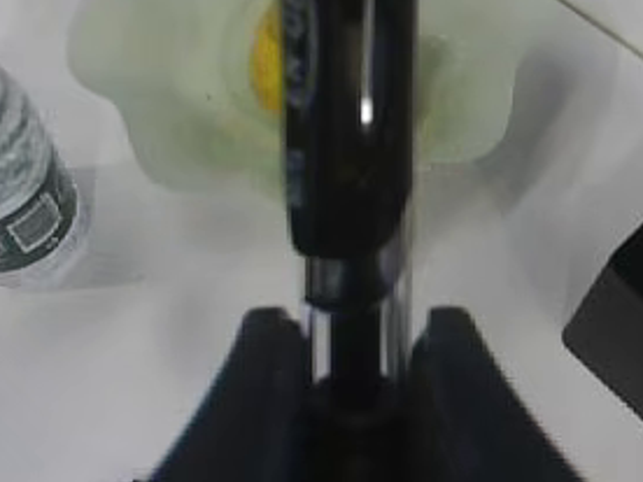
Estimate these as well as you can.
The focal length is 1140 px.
Between the black pen located at (x=345, y=8) and the point at (x=68, y=285), the one closer to the camera is the black pen located at (x=345, y=8).
Looking at the point at (x=306, y=59) and the point at (x=620, y=376), the camera sits closer to the point at (x=306, y=59).
The point at (x=299, y=3) sits 3.8 inches from the camera.
Measured from the camera, the point at (x=157, y=138) is 20.1 inches away.
The distance of the point at (x=546, y=189) from the point at (x=157, y=138) is about 7.2 inches.
The point at (x=546, y=189) is at a depth of 21.3 inches.
The point at (x=131, y=43) lies at roughly 21.2 inches from the camera.
The straight-line distance between the point at (x=68, y=285) and the black pen located at (x=345, y=8) is 17.8 inches.
